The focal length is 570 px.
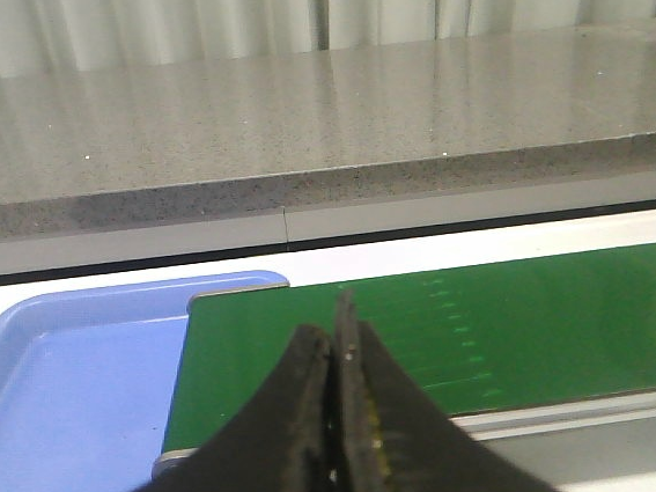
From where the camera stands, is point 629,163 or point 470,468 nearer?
point 470,468

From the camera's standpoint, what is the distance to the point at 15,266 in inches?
23.00

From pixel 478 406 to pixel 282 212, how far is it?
31.6cm

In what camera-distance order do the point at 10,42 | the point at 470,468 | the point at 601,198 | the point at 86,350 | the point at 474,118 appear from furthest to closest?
1. the point at 10,42
2. the point at 474,118
3. the point at 601,198
4. the point at 86,350
5. the point at 470,468

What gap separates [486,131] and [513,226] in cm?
10.9

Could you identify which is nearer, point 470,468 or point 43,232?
point 470,468

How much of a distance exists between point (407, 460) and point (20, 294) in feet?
1.947

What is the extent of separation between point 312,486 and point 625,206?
2.143 feet

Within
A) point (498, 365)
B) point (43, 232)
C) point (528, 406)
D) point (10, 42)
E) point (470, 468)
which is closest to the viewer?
point (470, 468)

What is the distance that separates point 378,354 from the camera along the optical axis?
0.316ft

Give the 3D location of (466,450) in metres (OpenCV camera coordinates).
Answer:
(0.016, 0.024, 0.067)

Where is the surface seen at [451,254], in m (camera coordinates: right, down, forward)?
(0.127, 0.008, 0.586)

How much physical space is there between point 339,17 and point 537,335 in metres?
0.757

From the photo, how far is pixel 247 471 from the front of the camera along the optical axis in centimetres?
6.3

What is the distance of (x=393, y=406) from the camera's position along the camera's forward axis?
0.260ft

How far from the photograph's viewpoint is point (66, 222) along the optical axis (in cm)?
56.4

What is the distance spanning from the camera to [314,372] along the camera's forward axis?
9.0 centimetres

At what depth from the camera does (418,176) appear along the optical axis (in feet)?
1.893

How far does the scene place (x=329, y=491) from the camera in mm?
93

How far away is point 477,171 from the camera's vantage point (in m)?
0.581

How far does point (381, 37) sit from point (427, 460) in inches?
39.76

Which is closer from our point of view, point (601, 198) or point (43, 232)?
point (43, 232)

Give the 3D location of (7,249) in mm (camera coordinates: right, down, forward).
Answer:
(-317, 3, 573)
